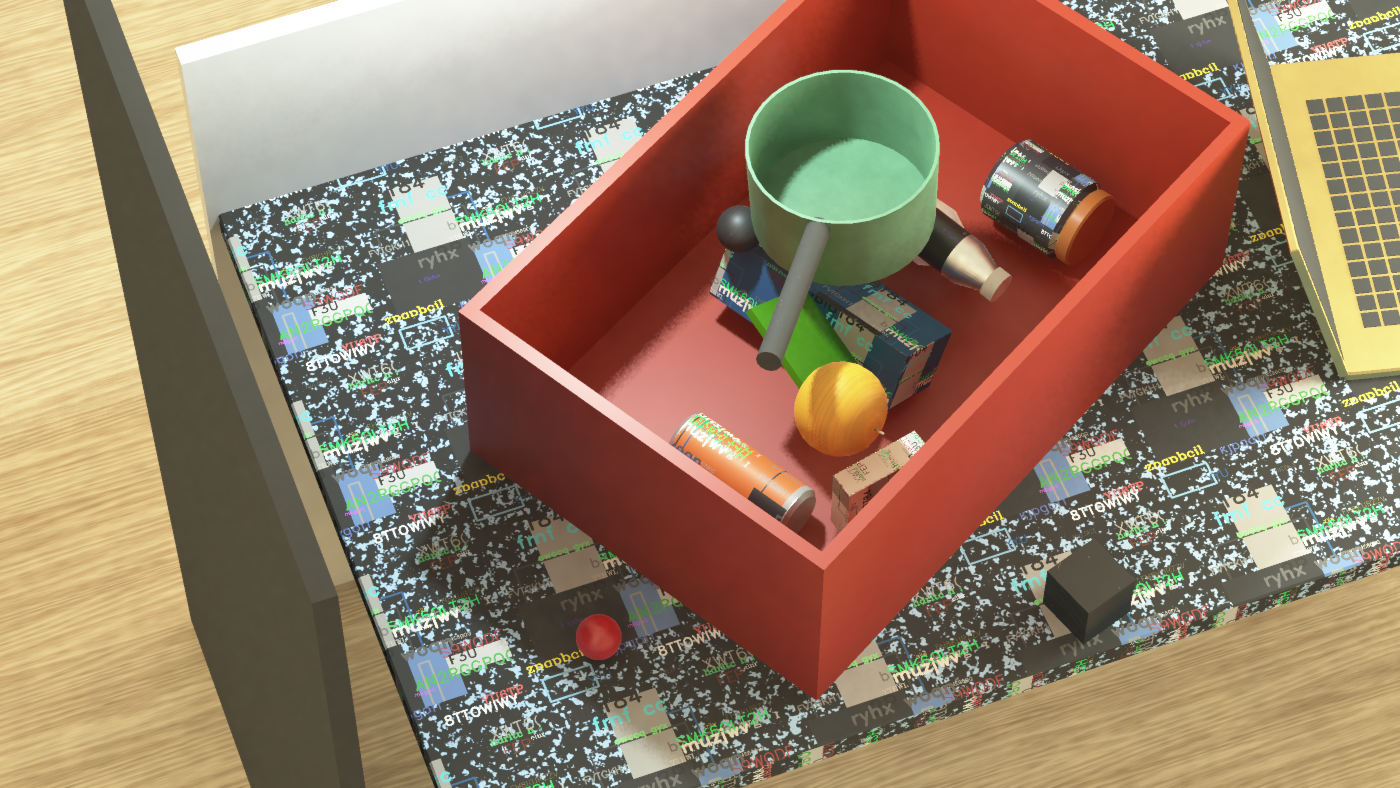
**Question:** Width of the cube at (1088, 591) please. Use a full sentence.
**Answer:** The real-world width of the cube at (1088, 591) is close to 0.07 m.

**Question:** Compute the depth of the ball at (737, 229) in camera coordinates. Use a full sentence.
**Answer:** From the lens, the ball at (737, 229) is about 3.55 m away.

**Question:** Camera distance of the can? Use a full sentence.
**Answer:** From where the picture was taken, the can is about 3.50 m away.

